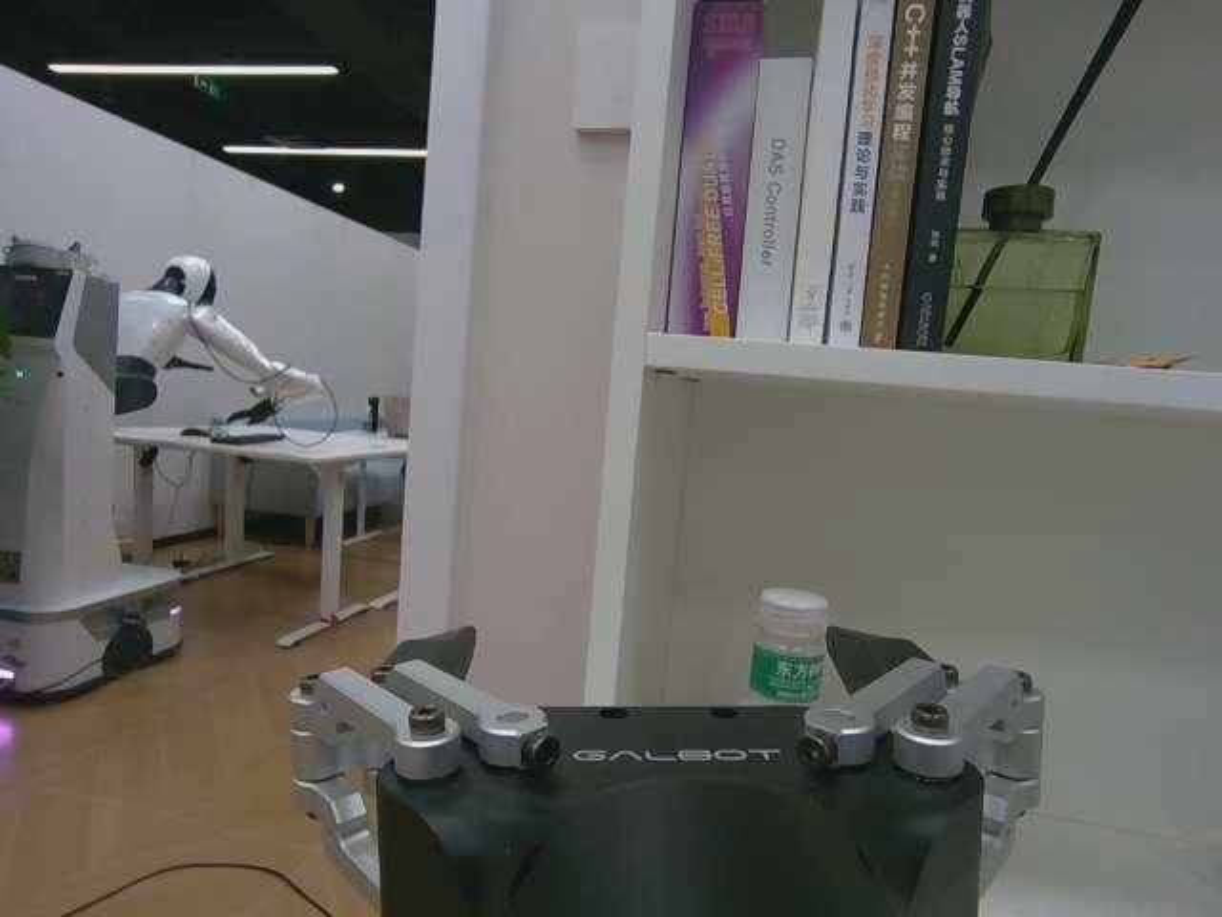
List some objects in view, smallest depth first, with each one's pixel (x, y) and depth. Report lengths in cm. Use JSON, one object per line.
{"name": "black book", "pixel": [961, 42], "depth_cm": 40.6}
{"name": "brown book", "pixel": [900, 138], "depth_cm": 41.6}
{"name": "white plastic bottle", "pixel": [789, 648], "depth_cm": 41.9}
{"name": "white book", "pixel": [865, 111], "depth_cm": 41.9}
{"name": "white book", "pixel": [825, 146], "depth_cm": 42.6}
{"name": "white book", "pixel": [783, 85], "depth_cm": 43.3}
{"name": "purple book", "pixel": [726, 37], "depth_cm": 43.8}
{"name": "green glass bottle", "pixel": [1020, 287], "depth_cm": 46.3}
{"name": "white table", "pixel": [1056, 868], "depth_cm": 53.4}
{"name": "white robot", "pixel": [79, 354], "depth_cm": 214.2}
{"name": "white table", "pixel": [329, 457], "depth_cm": 281.5}

